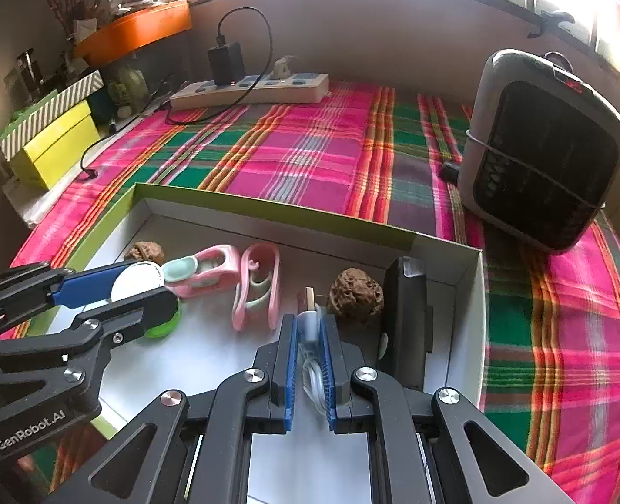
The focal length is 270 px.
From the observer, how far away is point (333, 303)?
124 millimetres

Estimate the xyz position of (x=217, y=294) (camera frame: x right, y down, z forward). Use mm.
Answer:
(-55, 25, 151)

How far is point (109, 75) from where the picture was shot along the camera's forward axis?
13.37 inches

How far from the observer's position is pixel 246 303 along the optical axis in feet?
0.431

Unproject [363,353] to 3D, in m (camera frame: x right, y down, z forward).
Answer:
(0.027, 0.050, 0.125)

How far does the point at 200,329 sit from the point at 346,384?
9.7cm

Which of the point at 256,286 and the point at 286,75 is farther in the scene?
the point at 286,75

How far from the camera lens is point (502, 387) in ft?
0.347

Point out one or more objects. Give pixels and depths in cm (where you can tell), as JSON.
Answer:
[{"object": "white USB cable", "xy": [309, 316]}, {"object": "orange planter", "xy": [133, 29]}, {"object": "yellow box", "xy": [59, 146]}, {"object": "tray", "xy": [273, 212], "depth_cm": 15.0}, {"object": "grey heater", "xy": [542, 155]}, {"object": "walnut", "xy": [355, 294], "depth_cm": 12.0}]

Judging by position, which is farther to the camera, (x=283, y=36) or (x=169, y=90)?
(x=169, y=90)

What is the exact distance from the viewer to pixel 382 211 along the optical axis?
0.187 metres

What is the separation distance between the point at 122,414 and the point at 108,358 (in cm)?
6.0

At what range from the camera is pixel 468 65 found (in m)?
0.299

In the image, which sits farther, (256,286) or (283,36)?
(283,36)

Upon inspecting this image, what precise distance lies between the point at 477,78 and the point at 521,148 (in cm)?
32.6

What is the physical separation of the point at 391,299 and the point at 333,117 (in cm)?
24.7

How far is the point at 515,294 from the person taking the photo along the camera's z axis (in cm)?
13.8

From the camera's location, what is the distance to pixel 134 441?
1.78 inches
